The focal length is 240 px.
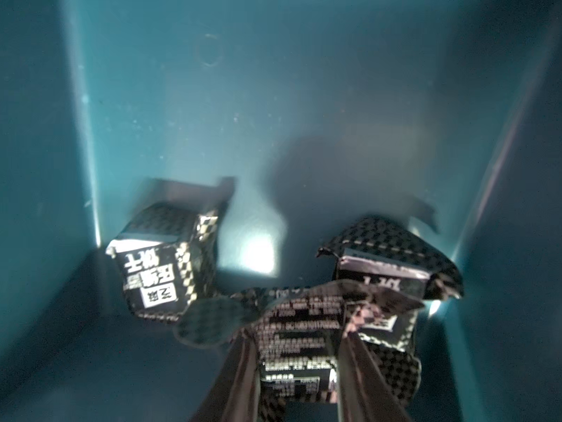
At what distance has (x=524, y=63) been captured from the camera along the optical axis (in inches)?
3.49

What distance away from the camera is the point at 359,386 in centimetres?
6.4

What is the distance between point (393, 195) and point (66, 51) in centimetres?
16.1

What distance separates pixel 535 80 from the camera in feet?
0.288

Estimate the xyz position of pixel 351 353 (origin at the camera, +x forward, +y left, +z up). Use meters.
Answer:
(0.076, -0.023, -0.043)

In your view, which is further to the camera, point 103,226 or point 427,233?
point 103,226

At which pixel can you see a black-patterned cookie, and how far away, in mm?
(299, 328), 80 mm

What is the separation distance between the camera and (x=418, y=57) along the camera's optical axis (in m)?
0.093

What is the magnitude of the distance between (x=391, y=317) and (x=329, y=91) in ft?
0.293

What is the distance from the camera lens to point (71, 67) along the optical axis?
0.365 feet

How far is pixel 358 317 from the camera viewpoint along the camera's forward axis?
0.085m

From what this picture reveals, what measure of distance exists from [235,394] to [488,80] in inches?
5.53

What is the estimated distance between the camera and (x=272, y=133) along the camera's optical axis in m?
0.110

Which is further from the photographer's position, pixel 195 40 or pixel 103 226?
pixel 103 226

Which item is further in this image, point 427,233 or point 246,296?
point 427,233

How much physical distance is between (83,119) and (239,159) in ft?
0.253

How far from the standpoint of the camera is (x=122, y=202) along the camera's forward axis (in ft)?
0.443

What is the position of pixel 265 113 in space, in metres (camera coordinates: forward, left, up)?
(0.108, 0.007, 0.041)
